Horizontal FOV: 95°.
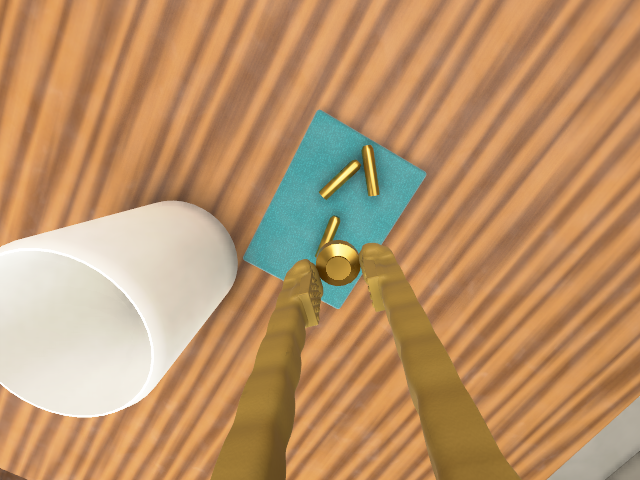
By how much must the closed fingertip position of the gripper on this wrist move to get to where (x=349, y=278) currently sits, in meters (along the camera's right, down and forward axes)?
(0.005, 0.003, -0.003)

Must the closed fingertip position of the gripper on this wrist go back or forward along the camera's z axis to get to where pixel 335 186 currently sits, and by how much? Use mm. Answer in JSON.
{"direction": "forward", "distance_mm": 217}

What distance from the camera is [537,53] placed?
14.09 inches

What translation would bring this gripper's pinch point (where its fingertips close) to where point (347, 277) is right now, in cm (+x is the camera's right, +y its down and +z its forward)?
(0.4, 0.2, -0.4)

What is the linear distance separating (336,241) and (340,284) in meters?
0.025

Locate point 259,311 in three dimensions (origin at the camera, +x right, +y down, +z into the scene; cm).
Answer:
(-9.8, 11.6, 47.5)

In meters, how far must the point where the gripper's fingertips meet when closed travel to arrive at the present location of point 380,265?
0.034

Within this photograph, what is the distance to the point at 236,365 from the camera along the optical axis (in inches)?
19.94

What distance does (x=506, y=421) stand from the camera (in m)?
0.512

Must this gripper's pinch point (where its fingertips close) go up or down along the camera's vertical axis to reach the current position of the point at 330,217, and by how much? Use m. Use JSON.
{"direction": "up", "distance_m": 0.051}

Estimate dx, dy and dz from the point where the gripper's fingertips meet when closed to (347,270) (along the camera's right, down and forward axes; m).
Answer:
(0.003, -0.002, -0.008)

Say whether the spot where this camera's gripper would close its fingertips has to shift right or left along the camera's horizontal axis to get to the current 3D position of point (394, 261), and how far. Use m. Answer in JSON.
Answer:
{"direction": "right", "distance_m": 0.026}

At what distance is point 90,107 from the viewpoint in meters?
0.400

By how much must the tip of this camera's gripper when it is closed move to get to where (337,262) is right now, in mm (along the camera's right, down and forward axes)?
(-2, -7, -9)

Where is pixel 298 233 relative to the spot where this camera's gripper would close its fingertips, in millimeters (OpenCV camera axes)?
(-43, -29, 253)

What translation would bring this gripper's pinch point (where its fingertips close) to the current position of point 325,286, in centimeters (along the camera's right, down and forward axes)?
(-0.4, 5.1, 27.4)

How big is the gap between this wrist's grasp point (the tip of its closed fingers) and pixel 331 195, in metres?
0.240

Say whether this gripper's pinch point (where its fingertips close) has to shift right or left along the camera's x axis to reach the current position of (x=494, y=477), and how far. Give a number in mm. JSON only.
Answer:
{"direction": "right", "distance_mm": 17}

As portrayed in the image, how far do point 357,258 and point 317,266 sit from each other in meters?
0.023

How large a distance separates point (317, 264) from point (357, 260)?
0.023m
